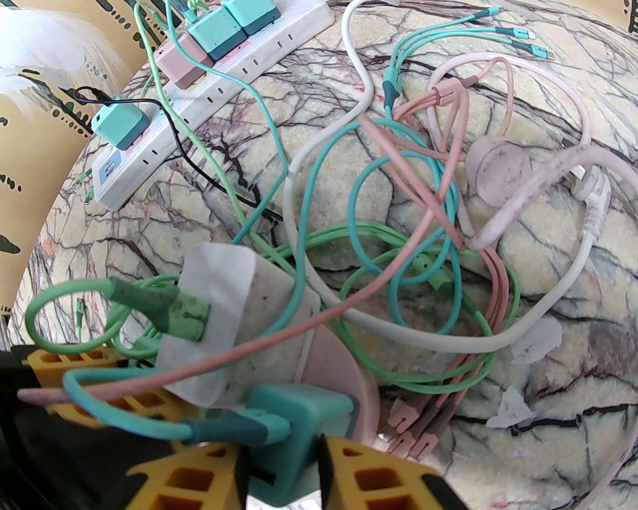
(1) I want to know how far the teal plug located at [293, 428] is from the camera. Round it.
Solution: 9 cm, roughly.
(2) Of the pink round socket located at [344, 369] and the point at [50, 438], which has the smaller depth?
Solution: That would be the point at [50, 438].
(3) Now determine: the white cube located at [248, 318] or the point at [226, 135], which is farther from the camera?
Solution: The point at [226, 135] is more distant.
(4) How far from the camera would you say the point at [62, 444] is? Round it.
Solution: 6 cm from the camera.
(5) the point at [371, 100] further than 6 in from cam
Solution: yes
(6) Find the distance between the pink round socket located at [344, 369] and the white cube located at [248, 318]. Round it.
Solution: Somewhere around 4 cm.
